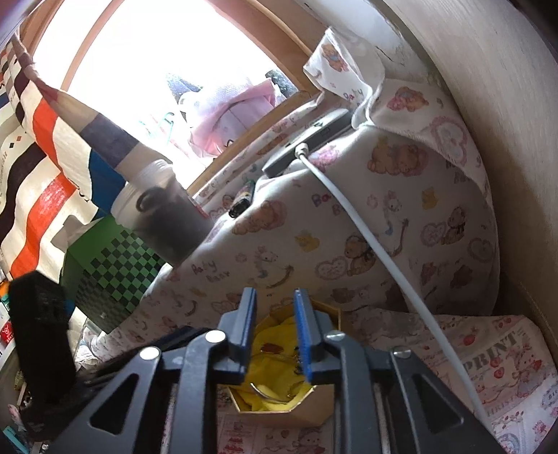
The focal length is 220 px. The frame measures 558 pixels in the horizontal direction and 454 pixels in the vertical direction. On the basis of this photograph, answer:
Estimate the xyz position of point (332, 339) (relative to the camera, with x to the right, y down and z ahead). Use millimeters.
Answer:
(21, 43, 76)

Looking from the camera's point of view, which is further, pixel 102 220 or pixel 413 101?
pixel 102 220

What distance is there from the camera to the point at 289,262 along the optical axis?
0.590 feet

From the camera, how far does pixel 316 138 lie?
0.17m

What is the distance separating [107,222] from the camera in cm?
27.1

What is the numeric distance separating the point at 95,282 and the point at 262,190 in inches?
10.09

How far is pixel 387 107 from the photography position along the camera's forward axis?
12.2 centimetres

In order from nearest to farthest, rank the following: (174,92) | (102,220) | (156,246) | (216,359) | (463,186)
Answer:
(216,359) → (463,186) → (156,246) → (102,220) → (174,92)

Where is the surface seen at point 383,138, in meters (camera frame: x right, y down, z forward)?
(0.069, -0.059, 0.126)

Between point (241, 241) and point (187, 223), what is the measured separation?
3.32 inches

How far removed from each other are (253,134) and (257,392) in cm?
30.2

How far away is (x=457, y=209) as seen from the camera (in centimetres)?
14.3

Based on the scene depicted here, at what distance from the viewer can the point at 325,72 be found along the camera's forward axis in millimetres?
176

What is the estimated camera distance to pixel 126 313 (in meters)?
0.24

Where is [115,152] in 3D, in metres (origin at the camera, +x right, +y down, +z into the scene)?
(-0.176, -0.082, 0.180)

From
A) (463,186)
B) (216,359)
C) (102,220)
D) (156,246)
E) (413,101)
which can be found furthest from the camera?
(102,220)

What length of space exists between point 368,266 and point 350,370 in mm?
133

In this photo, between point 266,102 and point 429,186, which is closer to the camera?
point 429,186

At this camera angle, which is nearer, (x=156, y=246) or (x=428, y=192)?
(x=428, y=192)

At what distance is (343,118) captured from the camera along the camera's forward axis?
16.3 cm

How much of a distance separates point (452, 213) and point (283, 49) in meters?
0.28

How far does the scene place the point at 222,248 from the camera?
0.605 ft

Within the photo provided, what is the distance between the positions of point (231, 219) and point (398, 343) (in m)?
0.19
